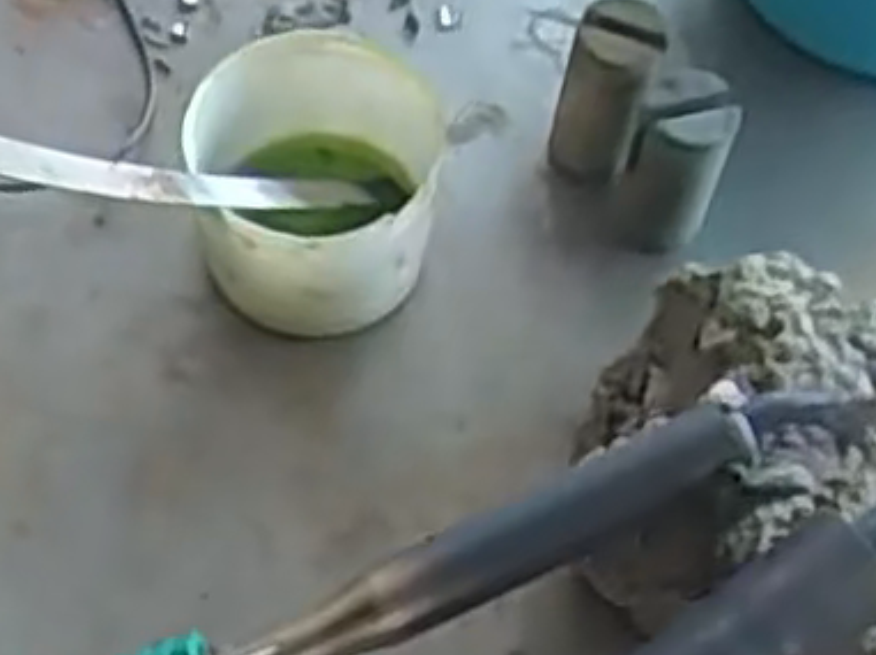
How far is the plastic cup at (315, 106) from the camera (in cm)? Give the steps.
Opposite edges: (314, 29), (314, 337)
Real size ~ 8.2 cm
Apparent size = 337 - 29 = 308 px
Focal length ~ 1530 px
Distance = focal length * real size / apparent size = 1530 * 8.2 / 308 = 40.7 cm
